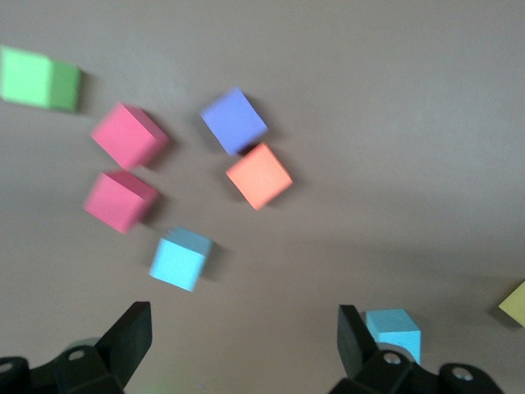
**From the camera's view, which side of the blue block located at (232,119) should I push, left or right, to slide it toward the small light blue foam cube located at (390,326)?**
left

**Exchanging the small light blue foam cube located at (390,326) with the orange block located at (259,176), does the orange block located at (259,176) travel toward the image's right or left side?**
right

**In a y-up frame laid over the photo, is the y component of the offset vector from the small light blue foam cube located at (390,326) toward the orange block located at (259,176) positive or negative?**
positive

